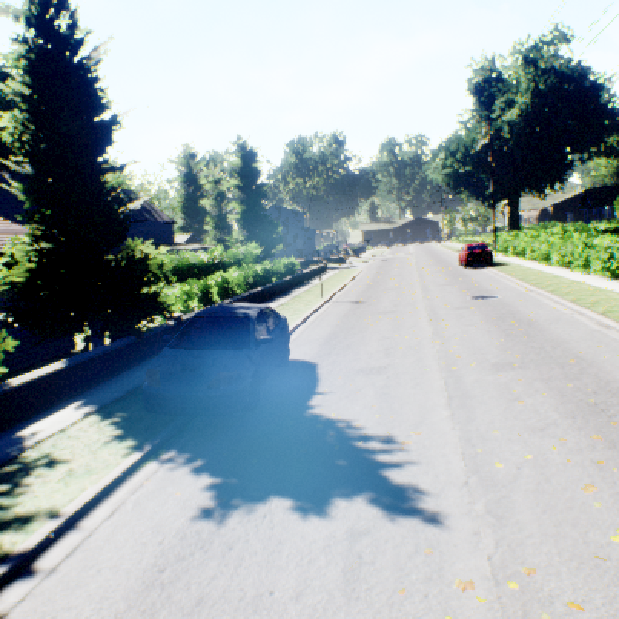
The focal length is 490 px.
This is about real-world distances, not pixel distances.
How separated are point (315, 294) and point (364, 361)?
49.2 feet

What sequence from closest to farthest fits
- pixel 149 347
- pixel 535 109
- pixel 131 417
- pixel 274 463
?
1. pixel 274 463
2. pixel 131 417
3. pixel 149 347
4. pixel 535 109

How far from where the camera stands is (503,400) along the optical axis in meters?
8.34

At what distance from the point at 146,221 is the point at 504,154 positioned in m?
40.8

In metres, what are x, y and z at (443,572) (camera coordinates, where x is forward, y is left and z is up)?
(4.31, -1.13, -2.24)

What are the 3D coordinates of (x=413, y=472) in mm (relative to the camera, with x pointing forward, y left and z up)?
(6106, -1256, -1975)

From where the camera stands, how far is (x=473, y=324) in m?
14.8

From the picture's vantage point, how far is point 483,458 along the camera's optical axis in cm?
633

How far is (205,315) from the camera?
10076 millimetres

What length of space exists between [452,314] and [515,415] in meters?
9.61

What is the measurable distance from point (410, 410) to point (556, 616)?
4.47 meters

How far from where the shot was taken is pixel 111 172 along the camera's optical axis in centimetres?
1332

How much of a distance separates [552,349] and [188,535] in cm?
920

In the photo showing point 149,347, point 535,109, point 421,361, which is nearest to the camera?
point 421,361

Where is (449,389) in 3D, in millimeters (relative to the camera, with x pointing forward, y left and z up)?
(9107, -2515, -1441)

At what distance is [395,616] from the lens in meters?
3.85

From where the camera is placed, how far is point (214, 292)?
22.3m

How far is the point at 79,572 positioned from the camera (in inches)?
184

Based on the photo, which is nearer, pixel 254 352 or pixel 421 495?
pixel 421 495

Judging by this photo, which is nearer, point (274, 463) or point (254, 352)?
point (274, 463)

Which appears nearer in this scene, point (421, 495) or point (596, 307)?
point (421, 495)

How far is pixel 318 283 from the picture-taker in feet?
108

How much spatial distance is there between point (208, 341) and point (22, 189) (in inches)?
282
